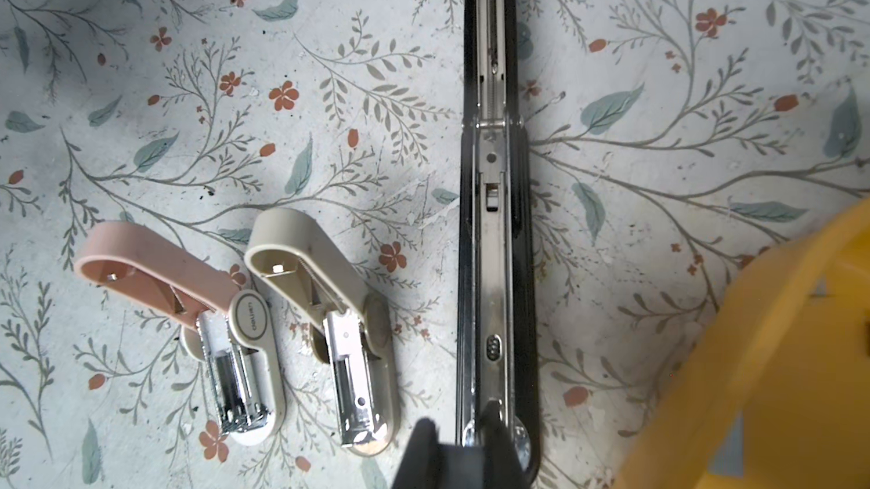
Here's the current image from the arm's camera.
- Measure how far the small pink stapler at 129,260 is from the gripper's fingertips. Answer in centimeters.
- 13.0 cm.
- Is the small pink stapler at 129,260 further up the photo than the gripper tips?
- Yes.
